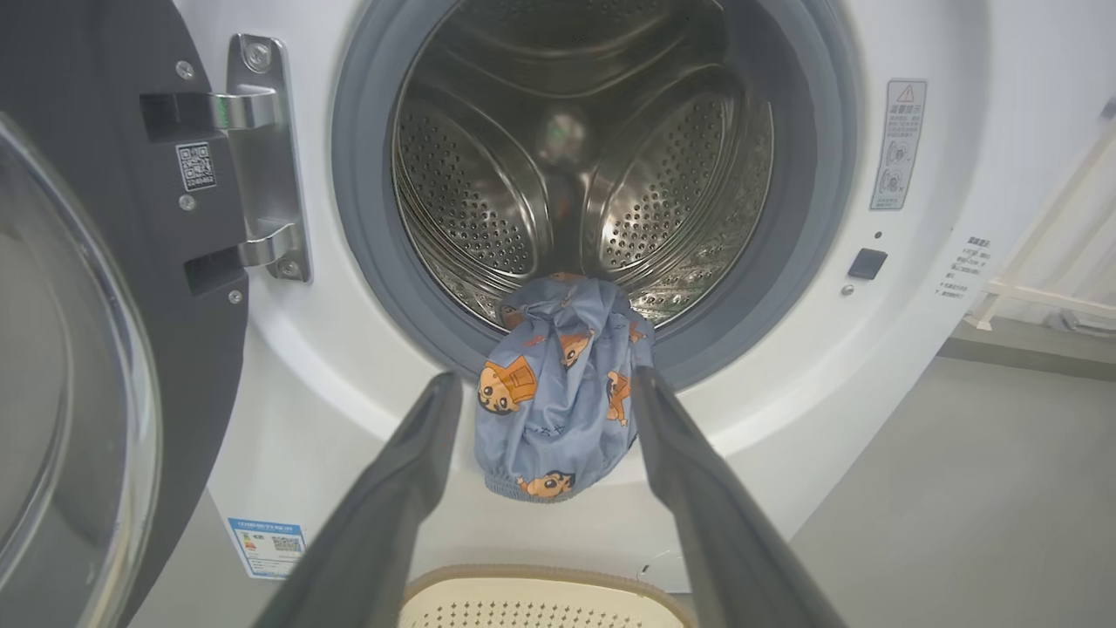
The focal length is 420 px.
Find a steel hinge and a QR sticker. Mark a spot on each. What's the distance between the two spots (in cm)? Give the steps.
Steel hinge: at (261, 158), depth: about 22.0 cm
QR sticker: at (196, 166), depth: about 18.0 cm
Difference in the image plane: about 1.7 cm
Depth difference = 22.0 - 18.0 = 4.0 cm
Straight-line distance = sqrt(difference in the image plane^2 + depth difference^2) = sqrt(1.7^2 + 4.0^2) = 4.3 cm
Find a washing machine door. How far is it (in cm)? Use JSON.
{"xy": [204, 365], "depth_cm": 21.1}
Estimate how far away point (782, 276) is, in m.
0.295
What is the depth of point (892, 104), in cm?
23.9
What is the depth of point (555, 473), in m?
0.282
